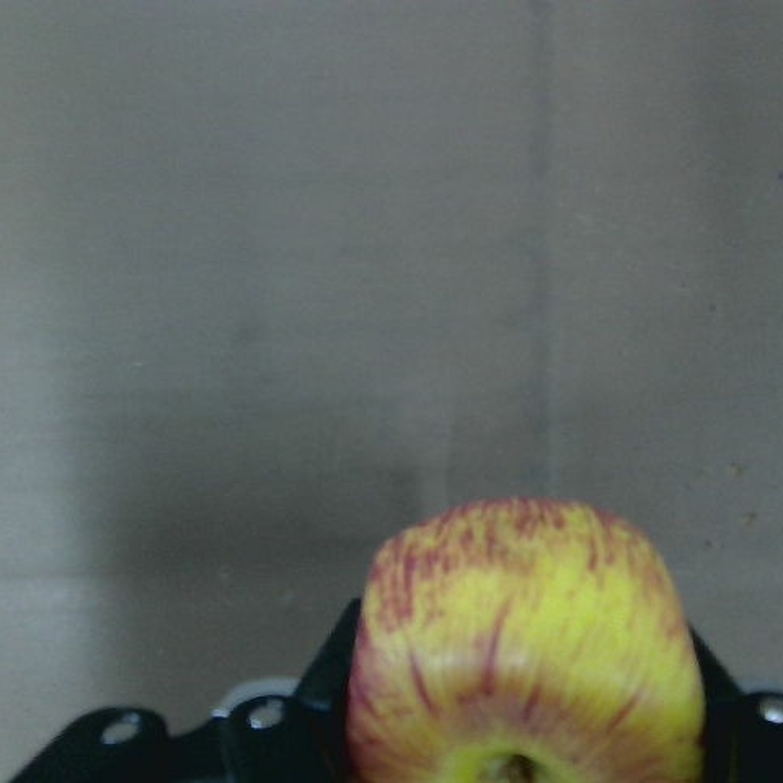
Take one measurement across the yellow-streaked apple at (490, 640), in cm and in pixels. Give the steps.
Actual size ≈ 5.2 cm
Opposite edges: (356, 640), (690, 640)
Apparent size = 690 - 356 = 334 px
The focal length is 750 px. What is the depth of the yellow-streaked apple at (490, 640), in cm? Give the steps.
Depth = focal length · actual size / apparent size = 750 · 5.2 / 334 = 11.7 cm
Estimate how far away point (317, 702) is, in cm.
11.3
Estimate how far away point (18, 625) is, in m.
0.190
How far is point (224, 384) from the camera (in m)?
0.185
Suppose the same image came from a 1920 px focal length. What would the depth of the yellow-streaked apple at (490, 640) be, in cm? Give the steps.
Depth = focal length · actual size / apparent size = 1920 · 5.2 / 334 = 29.9 cm
